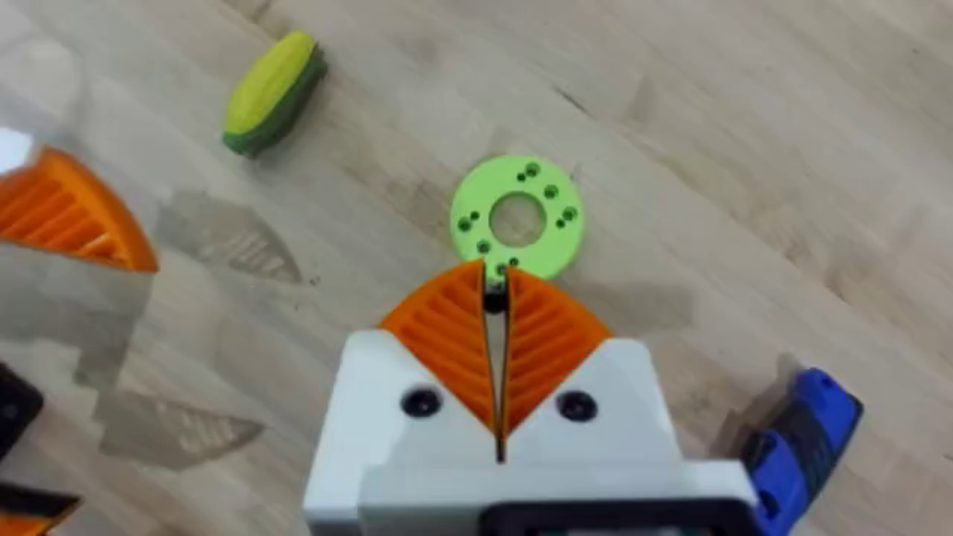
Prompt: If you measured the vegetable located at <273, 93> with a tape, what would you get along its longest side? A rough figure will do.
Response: 9 centimeters

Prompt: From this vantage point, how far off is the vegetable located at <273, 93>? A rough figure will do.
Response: 35 centimeters

